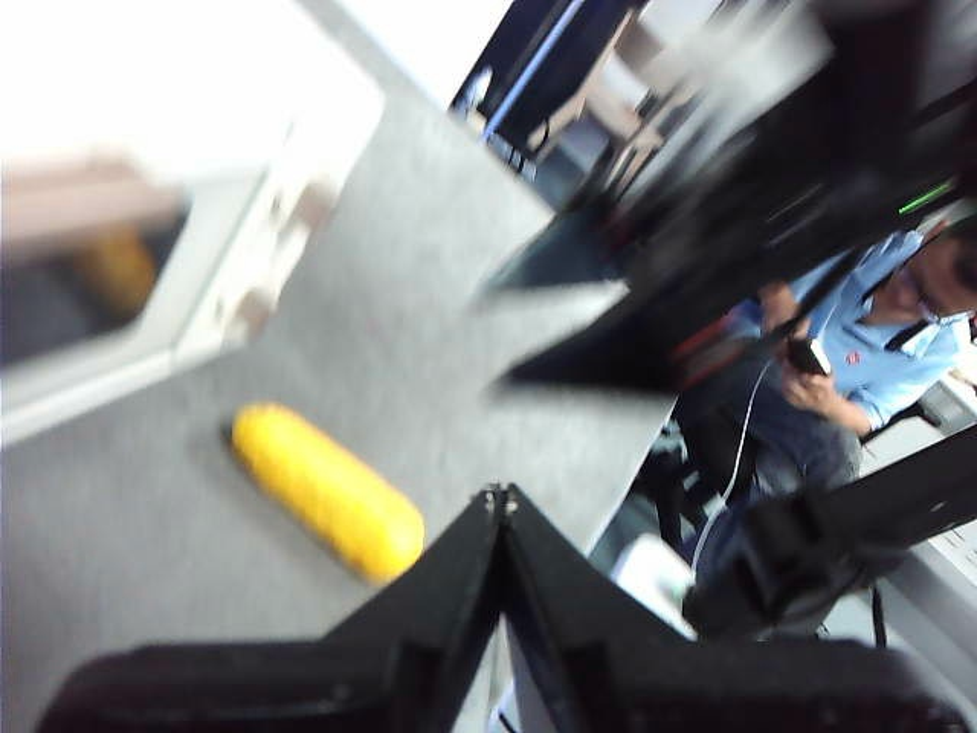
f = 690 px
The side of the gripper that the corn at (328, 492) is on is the left.
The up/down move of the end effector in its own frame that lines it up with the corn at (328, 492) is 13.6 centimetres down.
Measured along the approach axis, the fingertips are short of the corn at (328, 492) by 24.4 centimetres.
